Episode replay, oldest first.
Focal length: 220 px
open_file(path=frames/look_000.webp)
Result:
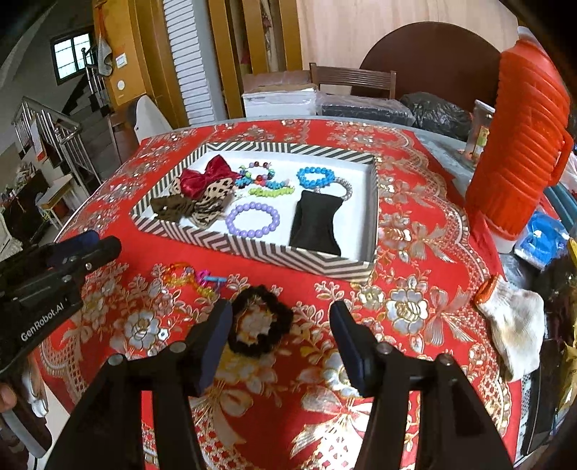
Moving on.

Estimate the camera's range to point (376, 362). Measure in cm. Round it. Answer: 7
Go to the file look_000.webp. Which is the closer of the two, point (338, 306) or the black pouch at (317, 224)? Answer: point (338, 306)
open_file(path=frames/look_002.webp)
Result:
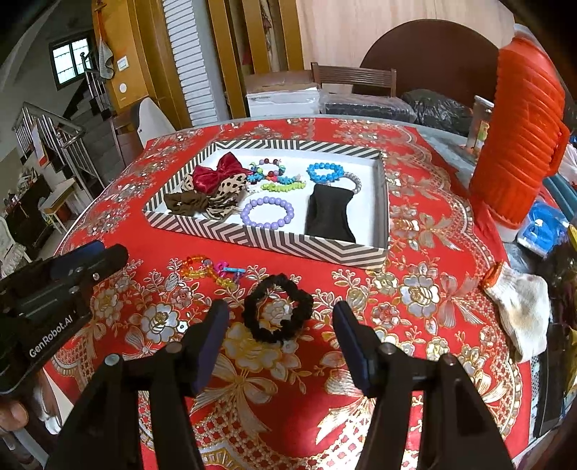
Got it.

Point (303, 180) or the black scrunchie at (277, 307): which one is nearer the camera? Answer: black scrunchie at (277, 307)
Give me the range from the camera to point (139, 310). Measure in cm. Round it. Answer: 21
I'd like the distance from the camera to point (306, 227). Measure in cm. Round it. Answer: 27
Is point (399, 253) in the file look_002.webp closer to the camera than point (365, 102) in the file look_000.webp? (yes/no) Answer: yes
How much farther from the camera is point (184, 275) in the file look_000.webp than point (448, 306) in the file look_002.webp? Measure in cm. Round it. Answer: 6
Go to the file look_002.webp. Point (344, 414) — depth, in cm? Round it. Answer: 13
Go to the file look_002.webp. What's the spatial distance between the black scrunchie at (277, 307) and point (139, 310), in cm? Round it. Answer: 16
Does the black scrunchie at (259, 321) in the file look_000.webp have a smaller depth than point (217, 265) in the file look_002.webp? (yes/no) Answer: yes
